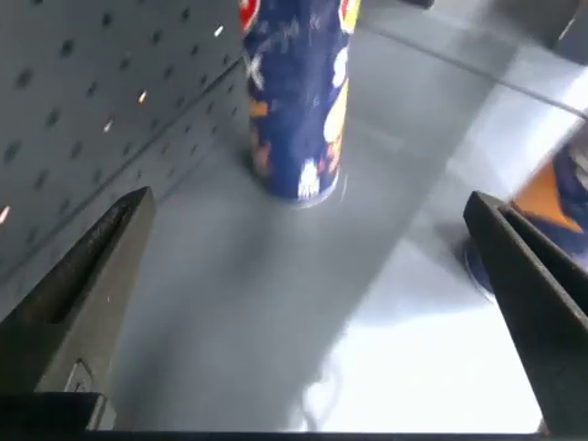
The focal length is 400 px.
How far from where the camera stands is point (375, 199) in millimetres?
323

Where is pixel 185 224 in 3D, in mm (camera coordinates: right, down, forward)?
(-80, 3, 300)

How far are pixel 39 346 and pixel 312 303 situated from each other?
0.707 feet

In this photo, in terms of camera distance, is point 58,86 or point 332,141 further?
point 332,141

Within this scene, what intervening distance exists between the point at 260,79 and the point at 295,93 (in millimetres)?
21

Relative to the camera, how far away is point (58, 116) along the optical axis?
20.5 cm

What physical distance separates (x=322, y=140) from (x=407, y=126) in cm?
14.2

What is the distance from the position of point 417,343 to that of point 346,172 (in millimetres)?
144

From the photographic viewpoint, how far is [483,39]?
17.23 inches

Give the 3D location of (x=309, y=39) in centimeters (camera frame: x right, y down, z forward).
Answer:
(0.7, -8.4, 19.1)

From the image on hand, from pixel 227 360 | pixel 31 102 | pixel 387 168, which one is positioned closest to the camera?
pixel 31 102

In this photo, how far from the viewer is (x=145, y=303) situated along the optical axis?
26.9cm

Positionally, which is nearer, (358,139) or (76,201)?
(76,201)

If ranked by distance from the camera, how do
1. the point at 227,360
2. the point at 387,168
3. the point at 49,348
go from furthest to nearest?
the point at 387,168
the point at 227,360
the point at 49,348

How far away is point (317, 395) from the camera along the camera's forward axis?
24.5cm

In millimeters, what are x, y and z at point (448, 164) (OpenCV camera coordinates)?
(130, -46, 344)

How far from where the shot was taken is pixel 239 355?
0.255m

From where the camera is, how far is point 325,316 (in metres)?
0.270

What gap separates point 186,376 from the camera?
0.810ft

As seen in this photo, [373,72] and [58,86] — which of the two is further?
[373,72]

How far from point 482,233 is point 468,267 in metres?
0.190

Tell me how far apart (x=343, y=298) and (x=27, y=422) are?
0.759 ft

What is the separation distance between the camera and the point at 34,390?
63 millimetres
